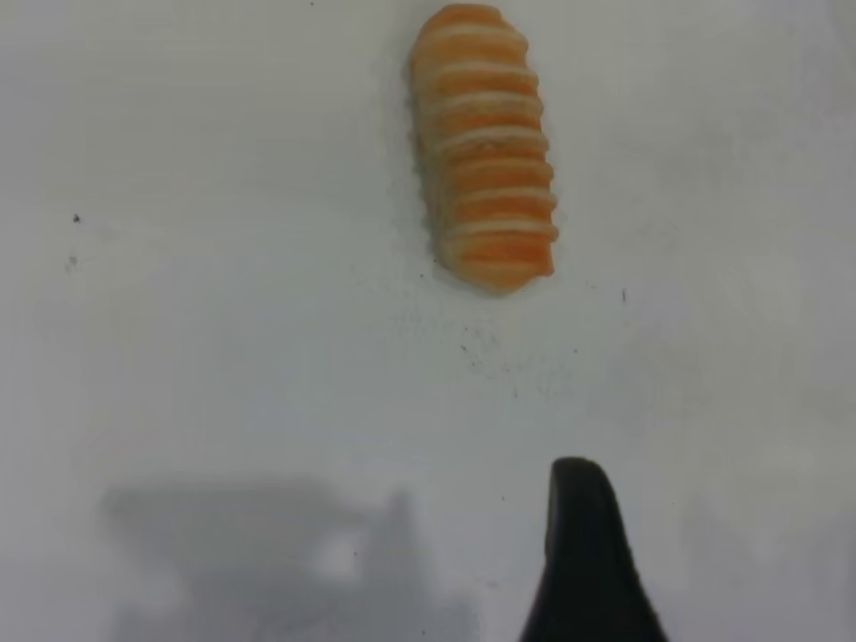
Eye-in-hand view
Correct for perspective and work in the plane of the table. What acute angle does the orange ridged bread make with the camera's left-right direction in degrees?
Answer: 83 deg
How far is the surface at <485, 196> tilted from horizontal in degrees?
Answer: 13 deg
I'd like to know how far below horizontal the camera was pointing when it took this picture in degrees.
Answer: 73 deg
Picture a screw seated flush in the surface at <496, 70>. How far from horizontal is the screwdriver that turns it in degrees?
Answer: 80 deg
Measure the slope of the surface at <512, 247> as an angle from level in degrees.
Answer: 17 deg
